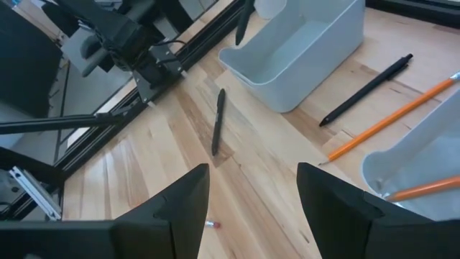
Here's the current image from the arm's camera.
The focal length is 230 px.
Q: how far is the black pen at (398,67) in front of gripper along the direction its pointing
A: Approx. 21.0 cm.
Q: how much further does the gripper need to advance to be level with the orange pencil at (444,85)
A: 16.5 cm ahead.
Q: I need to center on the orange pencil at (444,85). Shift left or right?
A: Right, judging by the image.
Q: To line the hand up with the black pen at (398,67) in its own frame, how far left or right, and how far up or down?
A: The gripper should go 20.3 cm to the right and 2.8 cm up.
